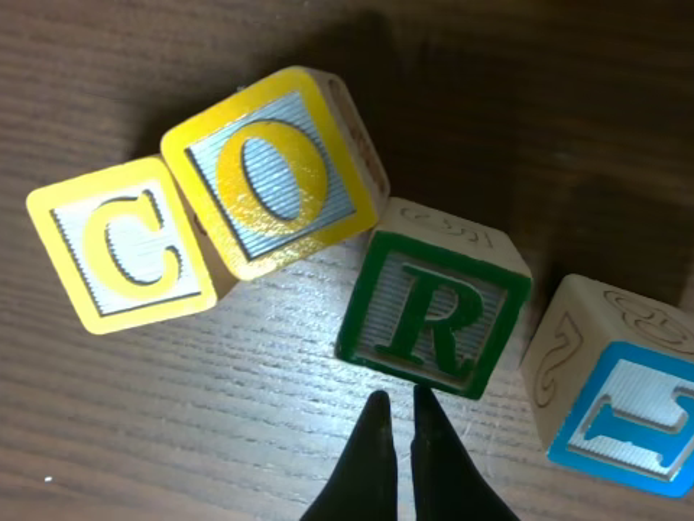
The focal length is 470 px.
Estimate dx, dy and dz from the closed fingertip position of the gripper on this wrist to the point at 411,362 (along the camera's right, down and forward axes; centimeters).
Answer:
(0.4, -1.5, -0.6)

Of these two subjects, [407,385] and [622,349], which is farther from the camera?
[407,385]

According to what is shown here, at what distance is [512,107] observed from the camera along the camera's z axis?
3.91 inches

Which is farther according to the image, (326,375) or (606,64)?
(326,375)

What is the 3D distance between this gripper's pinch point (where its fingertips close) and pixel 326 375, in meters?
0.036

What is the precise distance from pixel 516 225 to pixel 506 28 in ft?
0.140

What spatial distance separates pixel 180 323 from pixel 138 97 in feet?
0.188

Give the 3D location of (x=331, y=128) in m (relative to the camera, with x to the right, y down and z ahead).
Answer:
(-0.002, -0.022, 0.079)

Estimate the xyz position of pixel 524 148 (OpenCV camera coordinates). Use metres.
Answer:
(0.040, -0.025, 0.101)

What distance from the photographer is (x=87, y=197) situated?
0.089 meters

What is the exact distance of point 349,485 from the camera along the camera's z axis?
0.062 meters

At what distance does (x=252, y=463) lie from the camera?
14.1 centimetres

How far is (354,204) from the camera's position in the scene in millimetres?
82

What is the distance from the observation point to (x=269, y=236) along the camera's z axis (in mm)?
86

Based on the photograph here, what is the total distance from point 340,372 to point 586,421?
0.205 feet

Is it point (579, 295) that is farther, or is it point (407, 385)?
point (407, 385)

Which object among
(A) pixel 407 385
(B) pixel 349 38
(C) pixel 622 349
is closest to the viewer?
(C) pixel 622 349

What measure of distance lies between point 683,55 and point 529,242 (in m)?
0.050

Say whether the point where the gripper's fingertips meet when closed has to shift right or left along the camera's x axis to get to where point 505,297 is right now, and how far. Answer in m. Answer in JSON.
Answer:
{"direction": "right", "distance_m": 0.021}

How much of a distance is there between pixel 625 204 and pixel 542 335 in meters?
0.035

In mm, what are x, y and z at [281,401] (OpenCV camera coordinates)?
(-18, 39, 133)

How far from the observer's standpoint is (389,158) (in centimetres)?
10.7

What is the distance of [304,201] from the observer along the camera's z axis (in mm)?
83

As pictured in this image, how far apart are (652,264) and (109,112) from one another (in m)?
0.133

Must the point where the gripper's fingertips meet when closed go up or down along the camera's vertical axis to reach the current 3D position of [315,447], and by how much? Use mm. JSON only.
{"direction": "down", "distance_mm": 19}

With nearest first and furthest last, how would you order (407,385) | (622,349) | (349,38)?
(622,349)
(349,38)
(407,385)

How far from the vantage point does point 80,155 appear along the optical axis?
0.391ft
